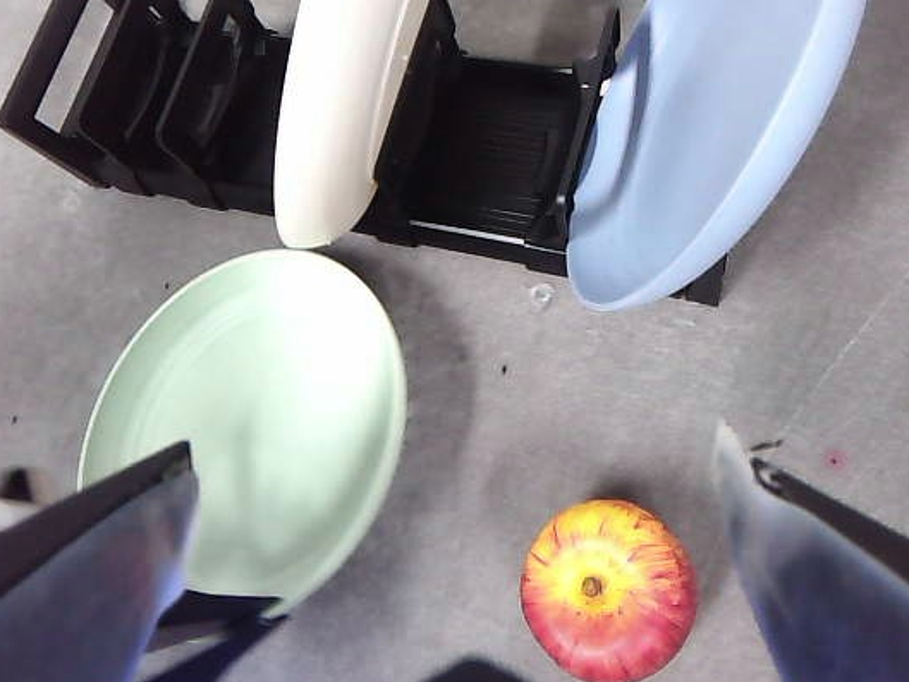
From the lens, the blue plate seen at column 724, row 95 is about 12.3 inches away.
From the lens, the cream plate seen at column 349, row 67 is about 11.0 inches away.
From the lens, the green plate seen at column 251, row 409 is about 16.9 inches away.
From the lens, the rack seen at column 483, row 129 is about 17.3 inches away.
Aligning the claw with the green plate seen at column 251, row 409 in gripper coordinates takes 4.6 inches to the left and 5.2 inches down.
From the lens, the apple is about 11.9 inches away.
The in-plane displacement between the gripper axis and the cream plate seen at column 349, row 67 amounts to 1.6 inches to the left and 2.1 inches up.
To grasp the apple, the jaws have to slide right.
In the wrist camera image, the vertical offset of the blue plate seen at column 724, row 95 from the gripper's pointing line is 1.6 inches up.
